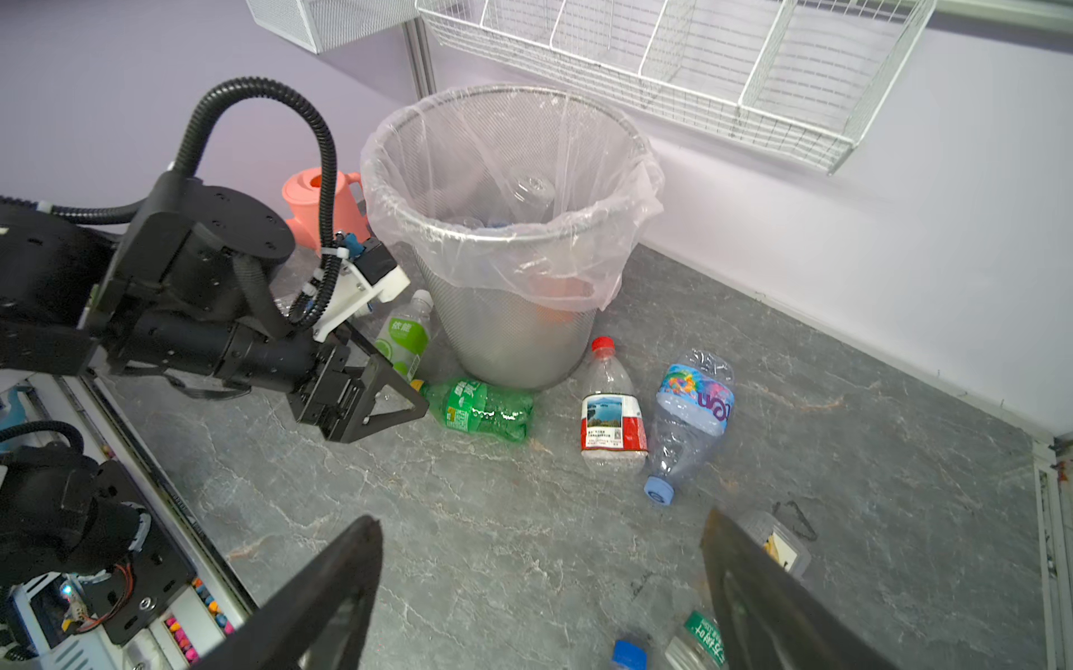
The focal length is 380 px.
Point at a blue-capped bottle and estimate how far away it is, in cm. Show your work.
Pixel: (694, 396)
Endpoints: (660, 504), (710, 354)
Apparent span = √((710 - 660)² + (504 - 354)²) = 158 px
Actual span ≈ 19.6 cm
Depth = focal length · actual span / apparent span = 380 · 19.6 / 158 = 47.1 cm
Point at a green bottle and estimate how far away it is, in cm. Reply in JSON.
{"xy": [471, 406], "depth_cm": 44.9}
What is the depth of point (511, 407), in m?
0.456
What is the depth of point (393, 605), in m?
0.384
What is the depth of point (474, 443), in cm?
48.4
